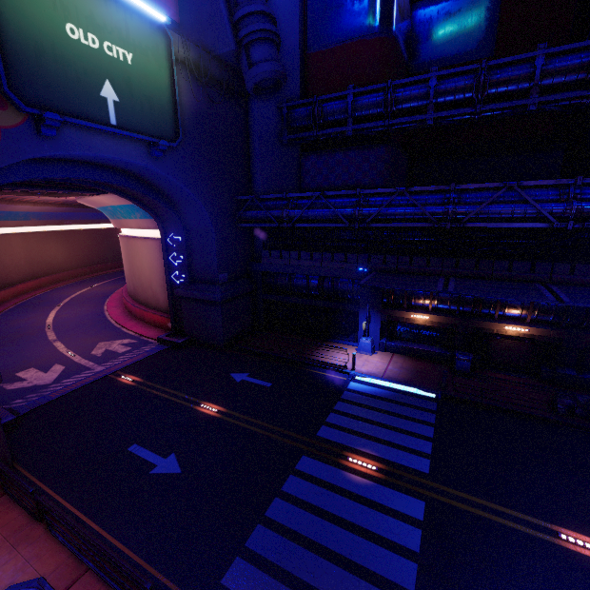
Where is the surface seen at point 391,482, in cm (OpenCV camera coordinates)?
(347, 678, 1101)

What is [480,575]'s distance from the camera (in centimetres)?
818

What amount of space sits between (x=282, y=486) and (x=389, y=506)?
3.68 m

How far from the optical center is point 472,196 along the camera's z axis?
54.0 feet

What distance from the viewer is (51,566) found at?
8.23 meters

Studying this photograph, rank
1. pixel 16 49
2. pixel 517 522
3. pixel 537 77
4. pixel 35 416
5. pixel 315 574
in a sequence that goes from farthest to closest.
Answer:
1. pixel 537 77
2. pixel 35 416
3. pixel 16 49
4. pixel 517 522
5. pixel 315 574

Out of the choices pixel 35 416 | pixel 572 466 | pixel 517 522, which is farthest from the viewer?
pixel 35 416

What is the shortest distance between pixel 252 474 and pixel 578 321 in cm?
1798

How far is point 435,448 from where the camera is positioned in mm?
12615

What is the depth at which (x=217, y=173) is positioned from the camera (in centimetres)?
2046

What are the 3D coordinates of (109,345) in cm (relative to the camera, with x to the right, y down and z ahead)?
(-1412, 388, 2304)

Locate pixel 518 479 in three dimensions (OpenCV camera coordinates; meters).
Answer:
(8.09, 6.69, 11.14)

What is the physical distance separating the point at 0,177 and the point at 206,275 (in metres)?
11.6

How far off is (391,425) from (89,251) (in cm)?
5749

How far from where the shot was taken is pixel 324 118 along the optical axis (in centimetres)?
2173

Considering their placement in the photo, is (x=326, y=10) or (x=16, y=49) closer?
(x=16, y=49)

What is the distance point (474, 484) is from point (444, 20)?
32954mm

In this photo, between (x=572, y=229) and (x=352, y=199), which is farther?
(x=352, y=199)

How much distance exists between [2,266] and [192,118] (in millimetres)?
35172

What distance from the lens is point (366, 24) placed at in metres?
20.9

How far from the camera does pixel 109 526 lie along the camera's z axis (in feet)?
31.1

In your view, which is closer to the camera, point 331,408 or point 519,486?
point 519,486

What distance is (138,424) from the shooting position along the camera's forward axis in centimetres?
1417
